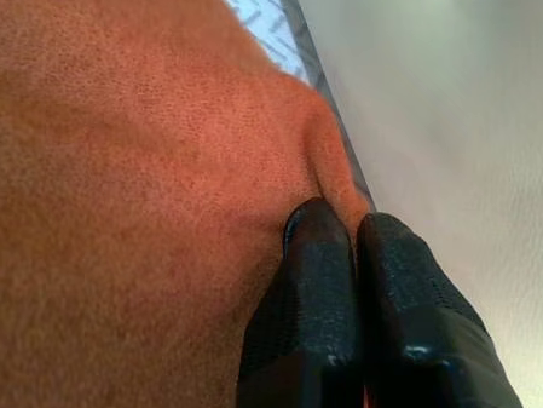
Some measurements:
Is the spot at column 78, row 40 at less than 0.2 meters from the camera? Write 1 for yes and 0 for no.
1

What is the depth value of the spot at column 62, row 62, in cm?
about 8.6 centimeters

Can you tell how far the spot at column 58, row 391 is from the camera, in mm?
about 67 millimeters

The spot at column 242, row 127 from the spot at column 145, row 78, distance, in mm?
about 20 millimeters

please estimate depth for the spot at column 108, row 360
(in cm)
about 7.0 centimeters

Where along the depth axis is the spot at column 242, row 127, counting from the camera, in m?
about 0.099 meters

